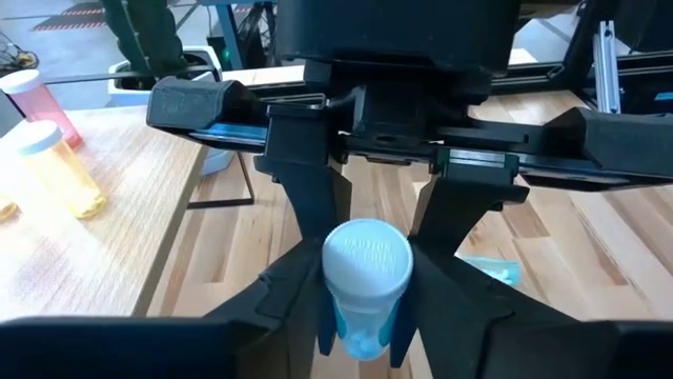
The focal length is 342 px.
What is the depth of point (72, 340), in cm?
3.4
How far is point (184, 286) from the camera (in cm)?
35.4
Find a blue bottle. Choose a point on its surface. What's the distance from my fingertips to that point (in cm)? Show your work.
Where the fingertips would meet: at (370, 252), depth ~ 11.0 cm
Blue bottle: at (365, 276), depth ~ 8.9 cm
Forward = object depth - fingertip depth = 8.9 - 11.0 = -2.1 cm
Right of the fingertips ~ -0.3 cm
Down from the fingertips ~ 0.3 cm
Straight-line distance = sqrt(forward**2 + right**2 + down**2) = sqrt((-2.1)**2 + (-0.3)**2 + 0.3**2) = 2.1 cm
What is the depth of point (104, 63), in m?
2.864
